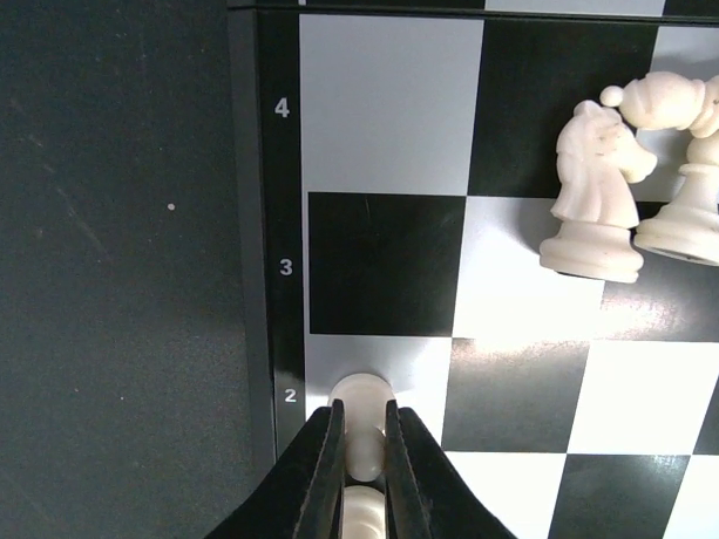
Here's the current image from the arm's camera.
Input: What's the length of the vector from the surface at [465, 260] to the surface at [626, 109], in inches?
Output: Straight line: 1.6 in.
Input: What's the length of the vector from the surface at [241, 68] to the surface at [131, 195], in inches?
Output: Straight line: 1.7 in.
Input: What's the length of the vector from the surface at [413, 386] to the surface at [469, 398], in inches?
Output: Straight line: 0.5 in.
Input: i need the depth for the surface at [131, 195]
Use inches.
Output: About 4.2 in from the camera.
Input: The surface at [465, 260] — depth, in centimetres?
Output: About 9.6 cm from the camera.
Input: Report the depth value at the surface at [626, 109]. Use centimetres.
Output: Approximately 8.0 cm.
